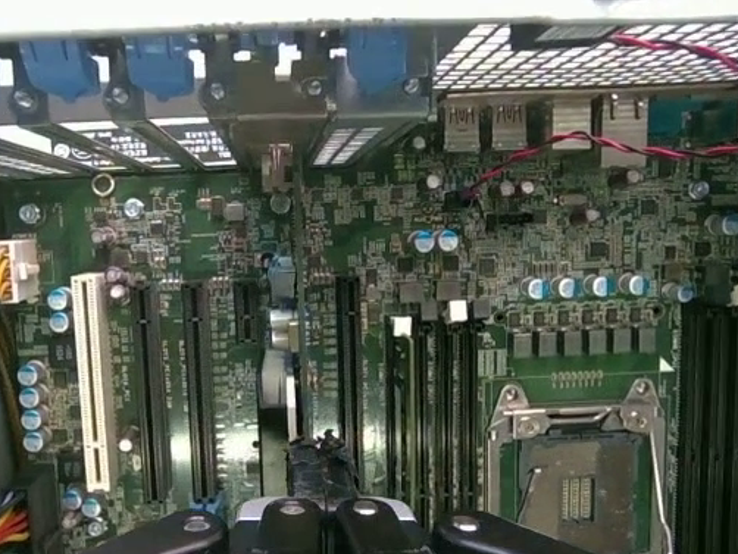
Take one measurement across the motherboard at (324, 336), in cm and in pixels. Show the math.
Actual size ≈ 28.3 cm
Edges: (16, 323), (702, 353)
Apparent size = √((702 - 16)² + (353 - 323)²) = 687 px
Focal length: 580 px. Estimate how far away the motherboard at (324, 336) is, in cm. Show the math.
Depth = focal length × actual size / apparent size = 580 × 28.3 / 687 = 23.9 cm
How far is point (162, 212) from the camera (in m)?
0.231
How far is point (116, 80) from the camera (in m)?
0.119
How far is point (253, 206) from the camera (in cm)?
23.2
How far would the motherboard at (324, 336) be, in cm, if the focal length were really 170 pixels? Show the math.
Depth = focal length × actual size / apparent size = 170 × 28.3 / 687 = 7.0 cm
